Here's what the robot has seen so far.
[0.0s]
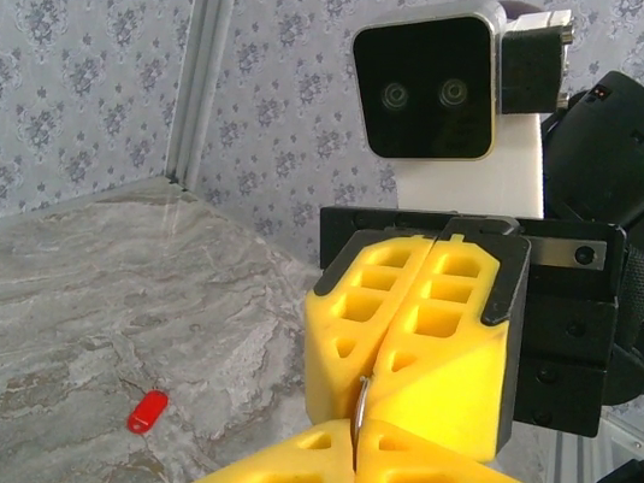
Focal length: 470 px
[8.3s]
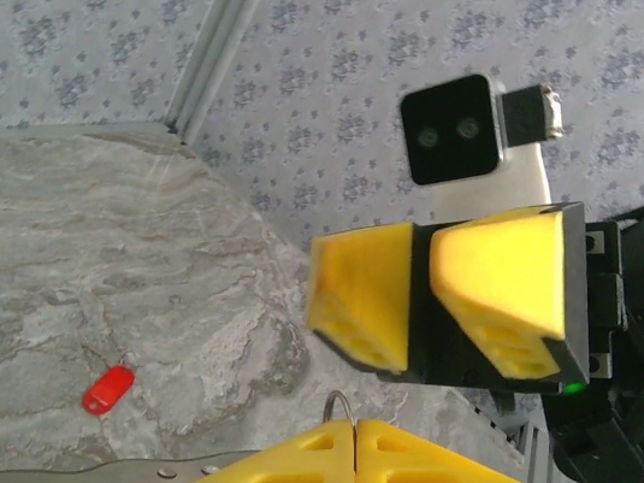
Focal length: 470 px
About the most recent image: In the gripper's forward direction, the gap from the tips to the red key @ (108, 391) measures 0.223 metres.
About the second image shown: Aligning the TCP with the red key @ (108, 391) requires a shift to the left.
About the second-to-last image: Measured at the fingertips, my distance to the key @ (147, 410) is 0.401 metres.
